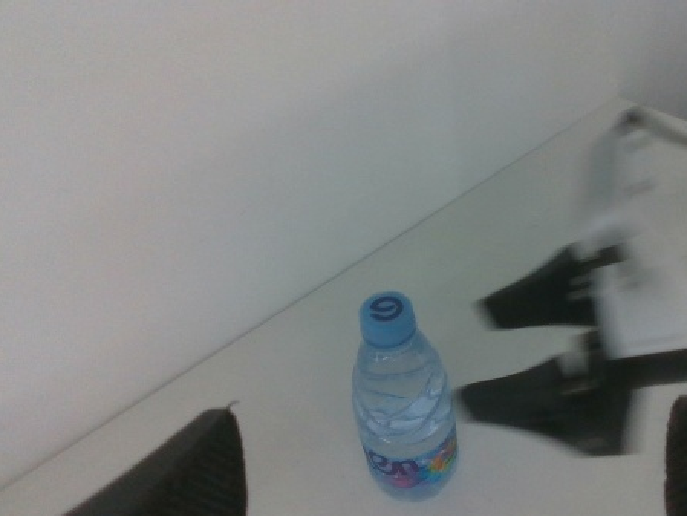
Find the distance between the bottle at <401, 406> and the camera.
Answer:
16.1 inches
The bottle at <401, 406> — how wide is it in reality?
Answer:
2.4 inches
